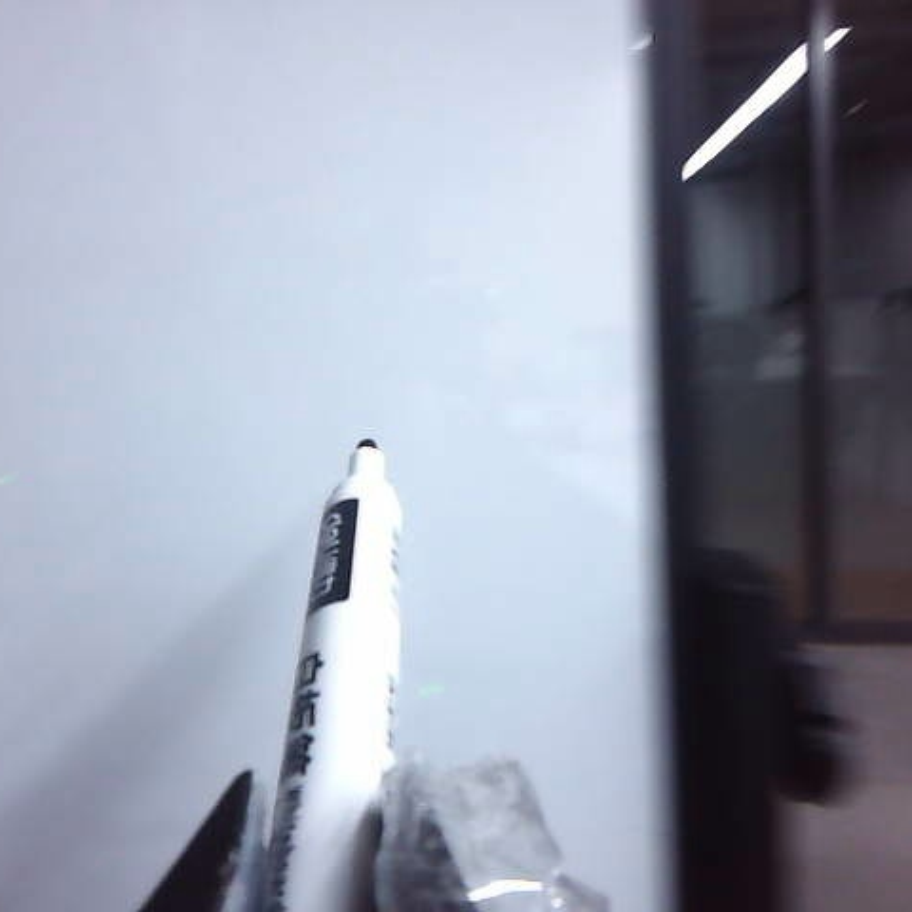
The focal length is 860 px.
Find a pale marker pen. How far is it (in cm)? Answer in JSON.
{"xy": [337, 736], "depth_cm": 10.9}
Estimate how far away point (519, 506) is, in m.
0.280
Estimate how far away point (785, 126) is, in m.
2.685
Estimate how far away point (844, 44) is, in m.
2.634
